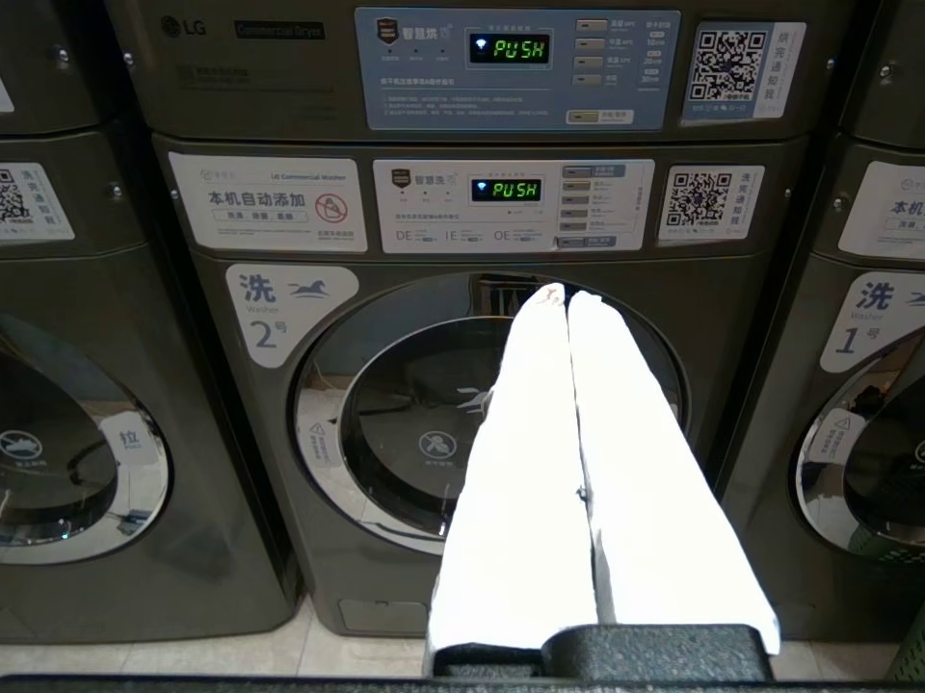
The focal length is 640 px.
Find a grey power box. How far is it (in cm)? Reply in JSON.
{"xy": [617, 70], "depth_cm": 57.2}
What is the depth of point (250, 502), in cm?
101.4
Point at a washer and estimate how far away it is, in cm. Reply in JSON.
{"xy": [81, 518], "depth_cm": 96.6}
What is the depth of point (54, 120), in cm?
60.1
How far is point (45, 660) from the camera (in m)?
1.175
